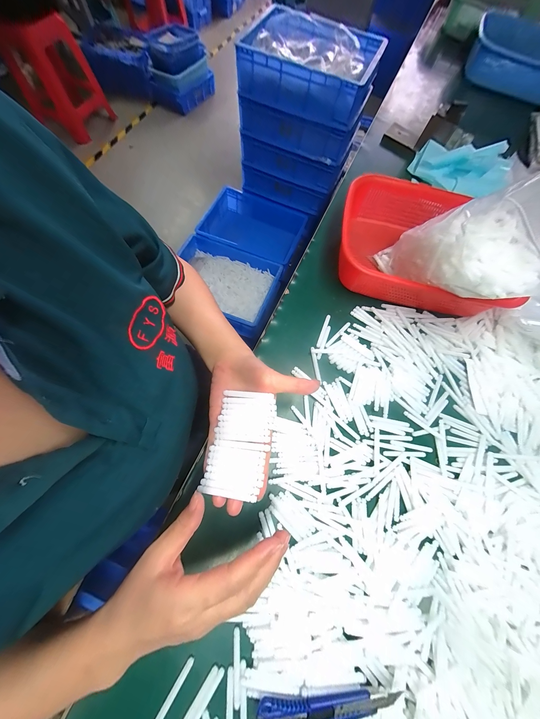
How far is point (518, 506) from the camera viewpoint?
30.0 cm

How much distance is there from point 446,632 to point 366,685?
0.102 meters

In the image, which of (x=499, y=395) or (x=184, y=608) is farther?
(x=499, y=395)

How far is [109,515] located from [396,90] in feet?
3.457

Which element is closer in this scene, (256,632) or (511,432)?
(256,632)

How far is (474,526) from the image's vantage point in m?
0.292

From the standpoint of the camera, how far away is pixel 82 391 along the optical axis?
16.8 centimetres

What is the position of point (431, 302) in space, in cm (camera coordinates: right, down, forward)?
(24.9, -8.8, 36.3)

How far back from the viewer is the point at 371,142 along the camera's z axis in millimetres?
540

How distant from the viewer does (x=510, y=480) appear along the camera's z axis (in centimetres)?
31.3

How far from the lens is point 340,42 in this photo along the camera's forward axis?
0.705 metres

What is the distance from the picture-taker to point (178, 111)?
5.422 ft

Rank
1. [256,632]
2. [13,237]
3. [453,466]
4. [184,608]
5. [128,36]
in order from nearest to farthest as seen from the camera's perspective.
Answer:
[13,237] < [184,608] < [256,632] < [453,466] < [128,36]

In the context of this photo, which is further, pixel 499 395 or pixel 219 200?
pixel 219 200

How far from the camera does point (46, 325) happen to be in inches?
5.92

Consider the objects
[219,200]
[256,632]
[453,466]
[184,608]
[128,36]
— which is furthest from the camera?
[128,36]

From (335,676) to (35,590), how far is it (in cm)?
29.0

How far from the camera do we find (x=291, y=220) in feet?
3.548

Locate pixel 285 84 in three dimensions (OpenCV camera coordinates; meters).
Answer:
(0.048, -0.846, 0.723)

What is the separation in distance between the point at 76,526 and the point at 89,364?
0.116 meters

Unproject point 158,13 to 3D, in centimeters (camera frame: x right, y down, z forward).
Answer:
(-73.7, -227.9, 154.9)

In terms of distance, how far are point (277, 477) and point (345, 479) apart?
3.51 inches

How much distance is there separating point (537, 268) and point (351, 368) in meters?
0.233
